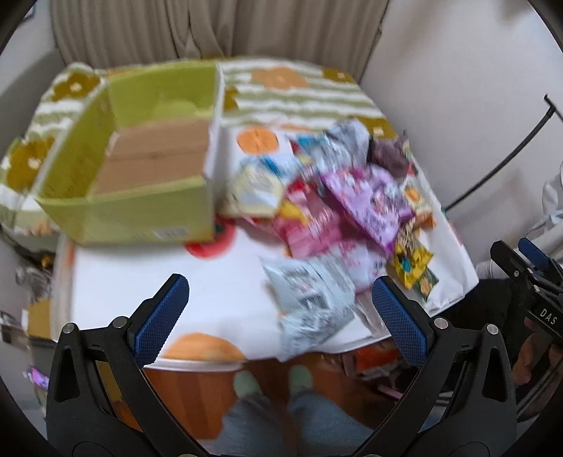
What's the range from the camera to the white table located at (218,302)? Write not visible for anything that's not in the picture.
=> The camera is 228 mm from the white table located at (218,302).
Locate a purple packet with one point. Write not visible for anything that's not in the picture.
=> (369,200)
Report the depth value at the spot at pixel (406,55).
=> Somewhere near 791 mm.
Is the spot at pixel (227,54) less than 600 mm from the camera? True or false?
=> false
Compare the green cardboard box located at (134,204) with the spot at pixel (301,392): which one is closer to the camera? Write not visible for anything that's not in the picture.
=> The green cardboard box located at (134,204) is closest.
